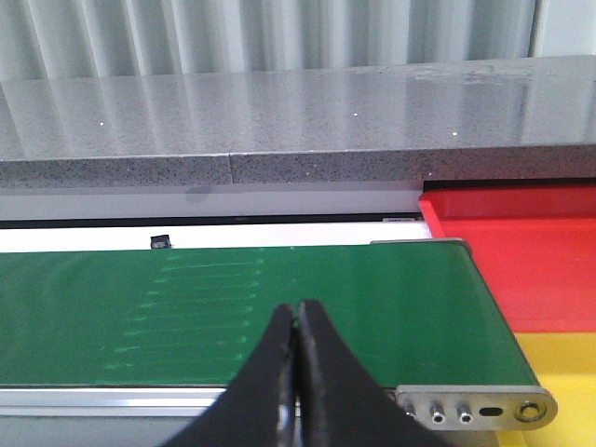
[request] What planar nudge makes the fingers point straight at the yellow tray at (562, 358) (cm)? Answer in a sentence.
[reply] Getting the TCP in line with the yellow tray at (562, 358) takes 18.4 cm right and 14.0 cm down.
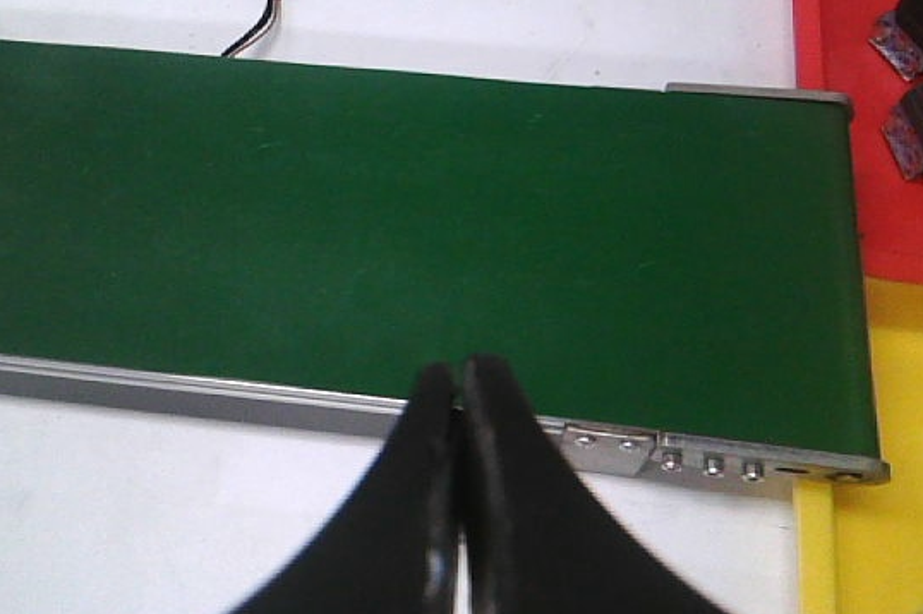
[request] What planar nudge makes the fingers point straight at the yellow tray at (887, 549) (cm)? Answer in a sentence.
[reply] Getting the TCP in line with the yellow tray at (887, 549) takes 16.7 cm right and 18.0 cm down.
